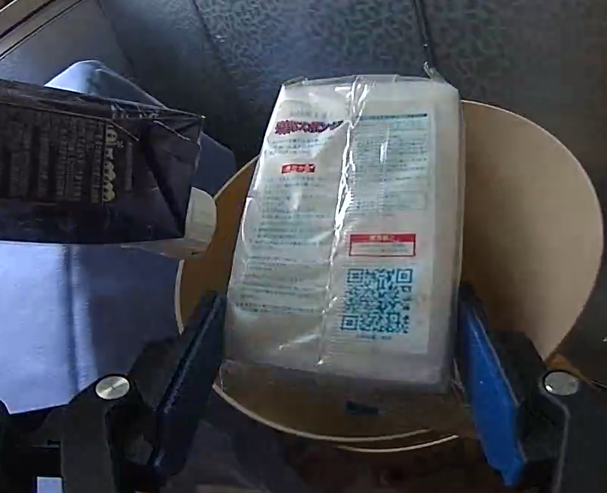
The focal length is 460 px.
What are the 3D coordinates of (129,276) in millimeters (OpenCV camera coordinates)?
(-94, 18, 237)

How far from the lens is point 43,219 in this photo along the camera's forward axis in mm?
113

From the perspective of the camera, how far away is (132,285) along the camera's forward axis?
0.770 ft

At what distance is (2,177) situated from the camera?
0.103m

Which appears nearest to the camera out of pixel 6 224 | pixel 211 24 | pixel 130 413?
pixel 130 413

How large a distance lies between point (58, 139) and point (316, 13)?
0.399 m

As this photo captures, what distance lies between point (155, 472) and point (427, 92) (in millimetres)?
119

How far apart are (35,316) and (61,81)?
0.333 meters

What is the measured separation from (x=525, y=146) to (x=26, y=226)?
0.785ft

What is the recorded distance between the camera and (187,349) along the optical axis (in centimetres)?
9.9

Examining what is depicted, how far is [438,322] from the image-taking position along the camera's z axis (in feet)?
0.334

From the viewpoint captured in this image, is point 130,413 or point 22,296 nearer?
point 130,413

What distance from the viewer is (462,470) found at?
0.305m

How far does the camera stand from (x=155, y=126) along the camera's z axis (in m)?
0.136

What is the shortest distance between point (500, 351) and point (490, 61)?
1.086ft

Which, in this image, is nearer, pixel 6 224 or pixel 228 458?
pixel 6 224

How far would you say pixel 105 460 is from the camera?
0.065 m

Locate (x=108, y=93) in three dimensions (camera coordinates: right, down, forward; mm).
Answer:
(-201, -148, 419)

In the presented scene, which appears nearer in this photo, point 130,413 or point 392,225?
point 130,413

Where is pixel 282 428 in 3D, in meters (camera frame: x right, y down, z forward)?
(-0.009, 0.069, 0.164)

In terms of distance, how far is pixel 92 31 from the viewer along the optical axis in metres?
0.821

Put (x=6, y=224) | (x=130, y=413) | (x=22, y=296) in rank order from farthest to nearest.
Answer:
(x=22, y=296)
(x=6, y=224)
(x=130, y=413)

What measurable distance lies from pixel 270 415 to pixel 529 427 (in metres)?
0.119
